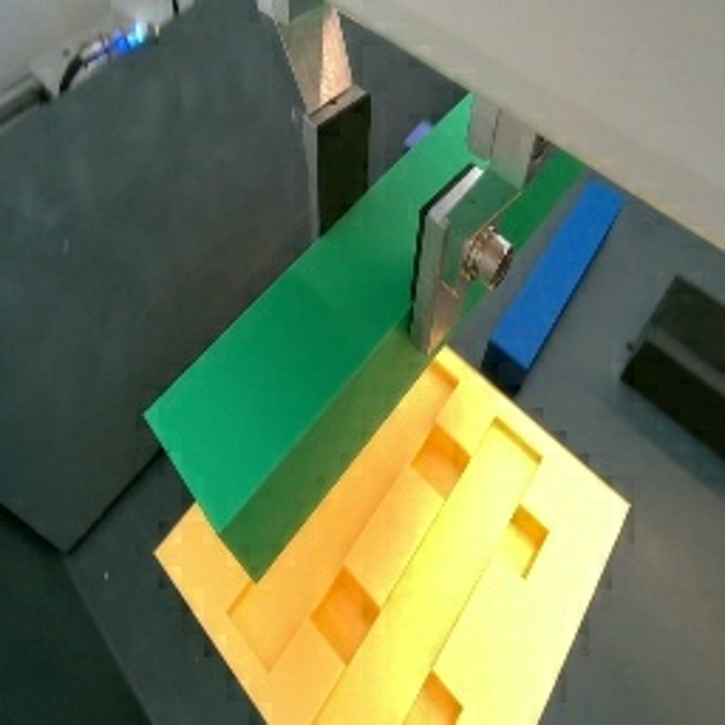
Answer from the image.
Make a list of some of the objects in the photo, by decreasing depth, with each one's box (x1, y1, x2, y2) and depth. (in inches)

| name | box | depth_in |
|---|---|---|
| blue rectangular block | [481, 181, 623, 394] | 15.2 |
| black plastic block | [623, 278, 725, 456] | 14.0 |
| yellow slotted board | [156, 348, 629, 725] | 11.6 |

